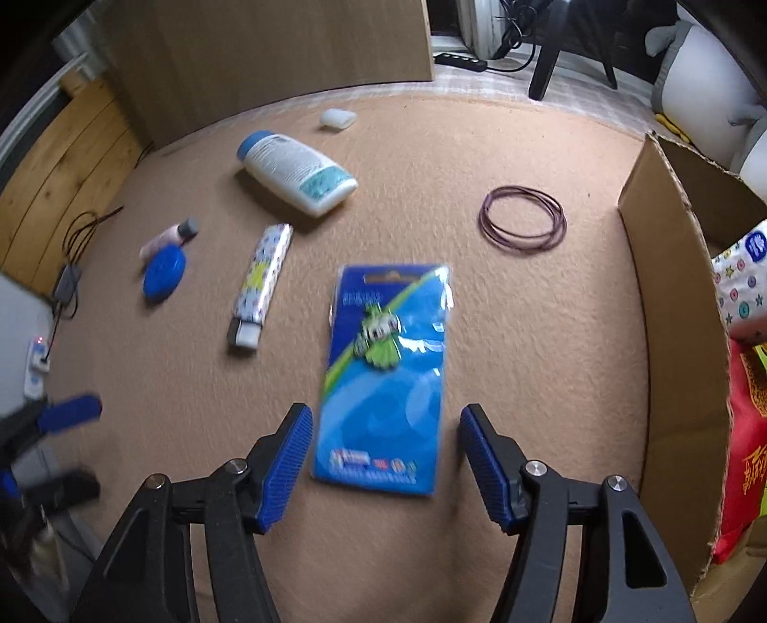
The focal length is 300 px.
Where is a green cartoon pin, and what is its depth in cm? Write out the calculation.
Pixel: (377, 340)
Endpoints: (372, 365), (390, 312)
Size in the image = sqrt((390 - 372)^2 + (365 - 312)^2) = 56 px
Physical size ≈ 2.7 cm
Depth = focal length * physical size / size in the image = 300 * 2.7 / 56 = 14.5 cm
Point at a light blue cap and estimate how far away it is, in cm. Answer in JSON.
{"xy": [259, 135], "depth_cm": 19.8}
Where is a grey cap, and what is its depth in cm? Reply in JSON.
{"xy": [190, 225], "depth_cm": 20.0}
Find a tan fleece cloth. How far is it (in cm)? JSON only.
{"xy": [547, 331], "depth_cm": 12.7}
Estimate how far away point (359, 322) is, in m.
0.145
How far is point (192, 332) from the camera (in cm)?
17.2
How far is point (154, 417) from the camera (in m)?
0.157
